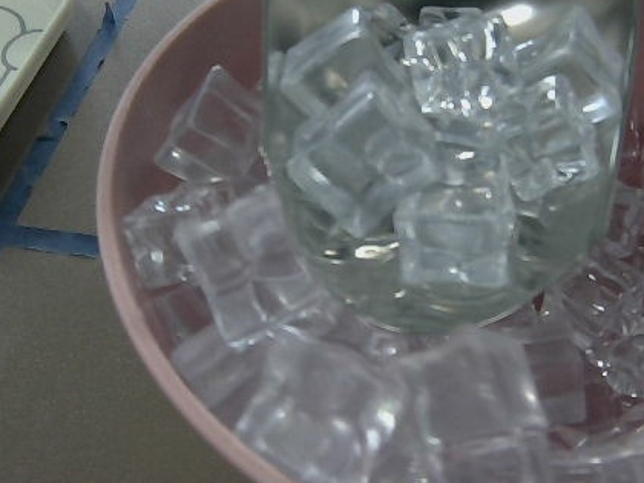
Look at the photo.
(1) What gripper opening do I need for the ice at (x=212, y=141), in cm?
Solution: 2.4 cm.
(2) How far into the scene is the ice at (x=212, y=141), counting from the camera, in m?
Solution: 0.195 m.
